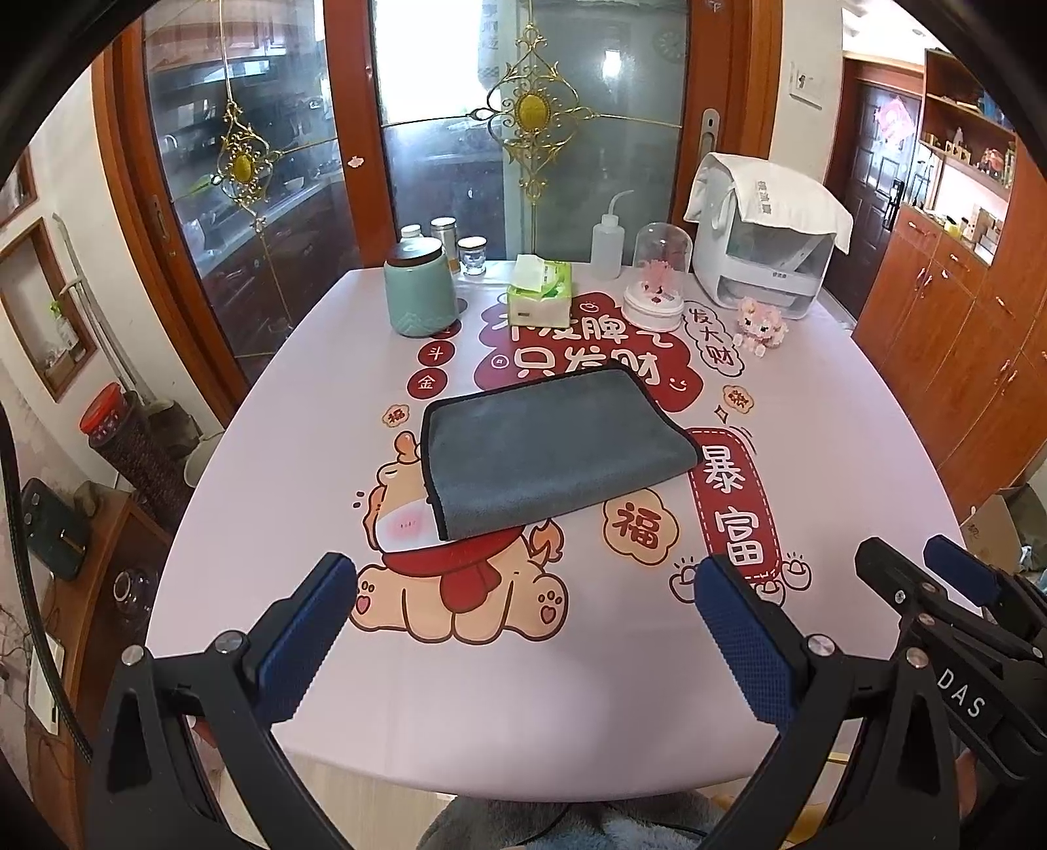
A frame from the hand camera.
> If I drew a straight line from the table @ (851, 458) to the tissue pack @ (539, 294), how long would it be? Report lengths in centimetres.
54.1 cm.
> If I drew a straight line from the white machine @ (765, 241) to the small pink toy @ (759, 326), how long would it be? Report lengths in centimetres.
18.5 cm.
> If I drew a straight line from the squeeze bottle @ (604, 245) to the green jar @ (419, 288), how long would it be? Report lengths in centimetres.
37.7 cm.
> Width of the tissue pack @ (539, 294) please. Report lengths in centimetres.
10.0 cm.
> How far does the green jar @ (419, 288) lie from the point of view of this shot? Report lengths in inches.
21.8 in.
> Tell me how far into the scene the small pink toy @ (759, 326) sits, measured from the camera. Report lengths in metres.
0.565 m.
